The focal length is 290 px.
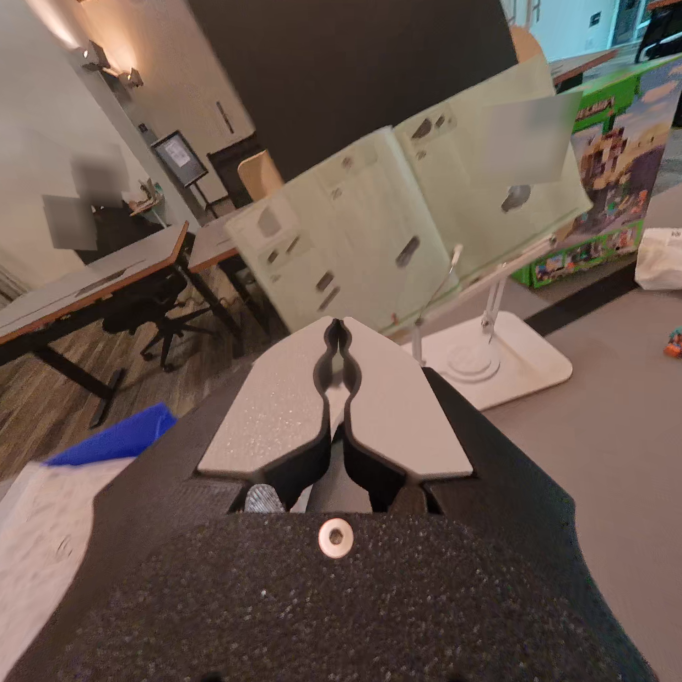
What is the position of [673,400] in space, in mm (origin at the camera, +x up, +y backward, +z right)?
(-68, -329, 382)

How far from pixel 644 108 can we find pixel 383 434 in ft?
1.964

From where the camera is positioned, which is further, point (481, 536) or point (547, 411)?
point (547, 411)

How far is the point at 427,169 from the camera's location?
0.290 meters

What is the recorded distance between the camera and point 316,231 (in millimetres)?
275

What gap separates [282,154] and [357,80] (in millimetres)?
99

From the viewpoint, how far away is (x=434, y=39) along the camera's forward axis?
0.274 metres

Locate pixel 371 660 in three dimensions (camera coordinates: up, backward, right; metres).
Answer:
(-0.042, -0.037, 0.004)

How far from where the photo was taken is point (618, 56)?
4081 mm

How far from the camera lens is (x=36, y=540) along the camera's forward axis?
373 millimetres

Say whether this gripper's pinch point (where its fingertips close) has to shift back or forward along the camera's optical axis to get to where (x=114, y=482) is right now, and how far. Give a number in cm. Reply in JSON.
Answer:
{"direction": "back", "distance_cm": 8.3}

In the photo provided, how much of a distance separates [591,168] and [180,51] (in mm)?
6872

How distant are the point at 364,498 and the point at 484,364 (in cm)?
25.6

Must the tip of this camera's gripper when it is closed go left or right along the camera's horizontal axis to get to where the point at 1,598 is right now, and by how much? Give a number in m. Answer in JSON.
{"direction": "left", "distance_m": 0.379}

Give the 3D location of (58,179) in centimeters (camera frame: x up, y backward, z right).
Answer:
(183.0, -325.0, -320.9)

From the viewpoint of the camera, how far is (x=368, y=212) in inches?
10.78

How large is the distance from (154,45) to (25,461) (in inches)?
244.11

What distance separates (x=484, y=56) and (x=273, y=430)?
0.410m

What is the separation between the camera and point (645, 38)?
2293mm

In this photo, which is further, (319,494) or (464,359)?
(464,359)

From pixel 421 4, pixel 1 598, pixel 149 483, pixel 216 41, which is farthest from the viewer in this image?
pixel 1 598

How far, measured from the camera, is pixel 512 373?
1.355ft

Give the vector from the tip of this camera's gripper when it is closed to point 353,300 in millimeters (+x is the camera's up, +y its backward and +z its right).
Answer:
(33, -151, 15)

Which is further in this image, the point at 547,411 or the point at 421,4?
the point at 547,411

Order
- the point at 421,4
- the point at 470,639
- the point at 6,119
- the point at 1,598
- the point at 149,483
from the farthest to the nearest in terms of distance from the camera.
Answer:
the point at 6,119
the point at 1,598
the point at 421,4
the point at 149,483
the point at 470,639

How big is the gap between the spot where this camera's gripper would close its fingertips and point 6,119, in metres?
4.888

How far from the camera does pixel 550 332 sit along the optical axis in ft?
1.460
